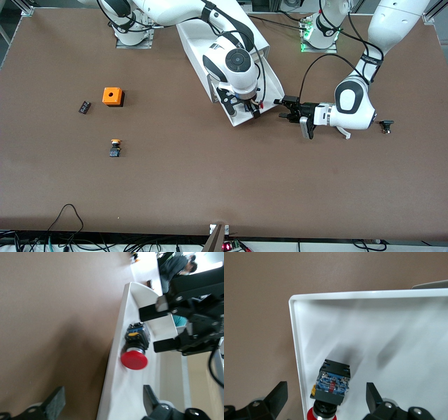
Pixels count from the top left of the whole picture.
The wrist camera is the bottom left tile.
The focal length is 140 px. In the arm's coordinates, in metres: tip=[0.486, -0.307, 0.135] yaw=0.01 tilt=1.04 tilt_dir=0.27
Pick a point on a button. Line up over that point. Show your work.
Button: pixel (133, 360)
Spot straight below the gripper: (37, 379)
Error right in the image ≈ 0.050 m
Error up in the image ≈ 0.031 m
Image right, in the arm's axes = (cos(yaw), sin(yaw)) = (cos(0.01), sin(0.01)) = (1.000, 0.010)
Image up, in the arm's axes = (-sin(yaw), cos(yaw)) = (-0.010, 1.000)
Move = error right × image right + error up × image up = 0.050 × (1.000, 0.010) + 0.031 × (-0.010, 1.000) = (0.050, 0.032) m
Goal = tip + move = (0.486, -0.307) + (0.050, 0.032) = (0.536, -0.275) m
Length of the move = √(0.050² + 0.032²) = 0.059 m
Lined up before moving (within 0.02 m)? 0.059 ≥ 0.02, so no
